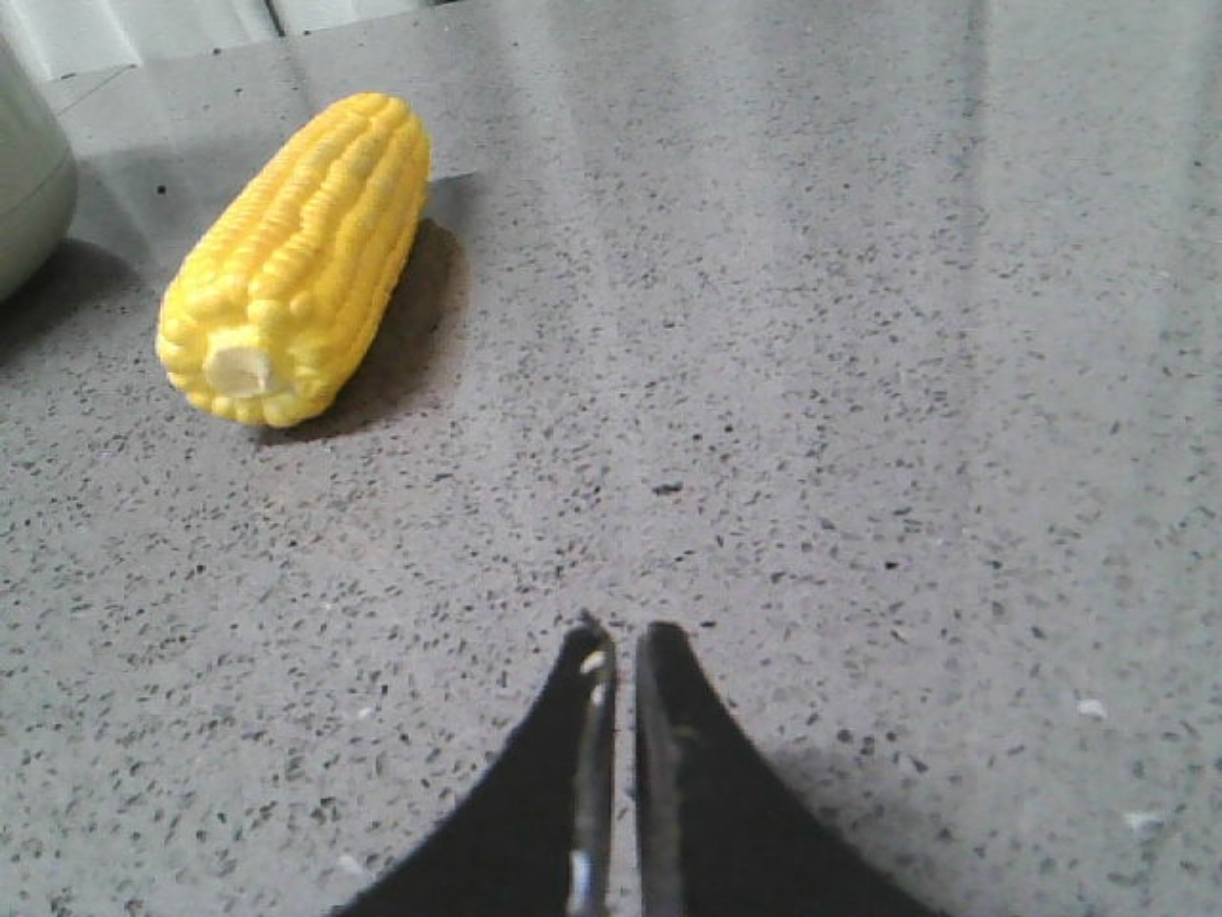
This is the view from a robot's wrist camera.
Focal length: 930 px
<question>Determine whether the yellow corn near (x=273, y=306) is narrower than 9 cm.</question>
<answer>yes</answer>
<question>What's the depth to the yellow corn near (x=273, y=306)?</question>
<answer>8.5 in from the camera.</answer>
